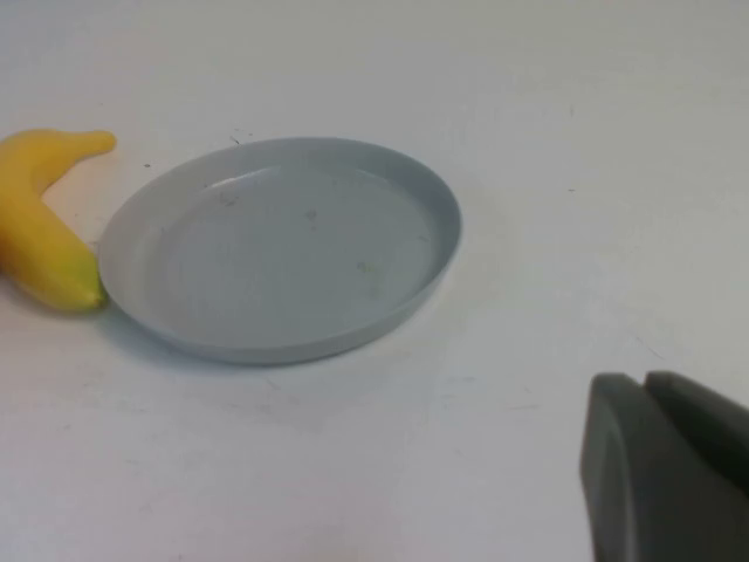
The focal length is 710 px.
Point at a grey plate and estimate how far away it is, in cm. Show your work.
Location: (282, 246)
Edges: (102, 281), (461, 221)
Size in pixels = sqrt((461 - 102)^2 + (281 - 221)^2) = 364 px
Real size: about 19.3 cm
Distance = focal length * real size / size in pixels = 710 * 19.3 / 364 = 37.6 cm
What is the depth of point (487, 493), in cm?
27.8
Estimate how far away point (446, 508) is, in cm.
27.3
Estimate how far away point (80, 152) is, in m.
0.463
